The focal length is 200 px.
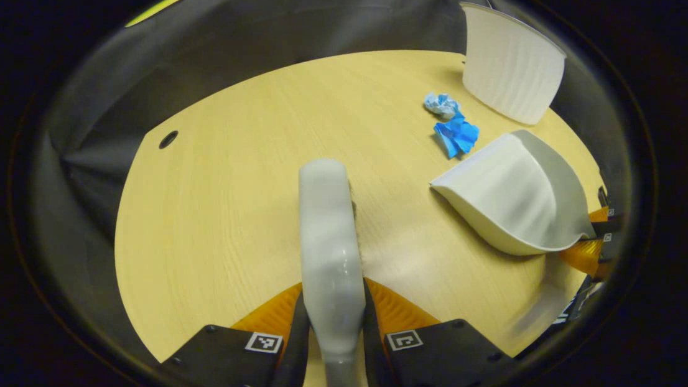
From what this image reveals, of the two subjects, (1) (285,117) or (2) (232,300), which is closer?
(2) (232,300)

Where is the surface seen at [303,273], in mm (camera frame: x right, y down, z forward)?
(-25, 56, 113)

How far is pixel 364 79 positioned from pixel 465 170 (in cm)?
25.9

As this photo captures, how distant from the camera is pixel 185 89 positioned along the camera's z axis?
0.29 m

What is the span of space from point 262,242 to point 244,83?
1.320 ft

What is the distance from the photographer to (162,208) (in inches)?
7.65

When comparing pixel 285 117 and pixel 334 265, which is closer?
pixel 334 265

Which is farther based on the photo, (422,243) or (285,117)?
(285,117)

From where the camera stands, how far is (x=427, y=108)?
26.4cm

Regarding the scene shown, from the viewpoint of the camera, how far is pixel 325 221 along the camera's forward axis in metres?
0.13

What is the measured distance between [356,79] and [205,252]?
38.8cm

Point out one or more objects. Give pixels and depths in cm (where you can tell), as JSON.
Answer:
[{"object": "dustpan", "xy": [516, 193]}, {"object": "wooden desktop", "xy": [232, 171], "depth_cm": 21.7}, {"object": "scraps", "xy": [456, 134], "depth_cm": 21.0}, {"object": "bin", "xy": [509, 65]}, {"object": "small broom", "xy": [329, 239], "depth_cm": 12.0}]

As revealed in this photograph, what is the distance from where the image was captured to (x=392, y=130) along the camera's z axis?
0.24 meters

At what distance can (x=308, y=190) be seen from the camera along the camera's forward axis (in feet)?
0.45

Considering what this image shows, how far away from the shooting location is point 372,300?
10.8cm

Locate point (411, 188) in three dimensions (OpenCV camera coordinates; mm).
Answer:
(69, -5, 196)

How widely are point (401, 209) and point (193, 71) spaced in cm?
51.9

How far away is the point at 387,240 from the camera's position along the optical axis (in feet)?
0.56
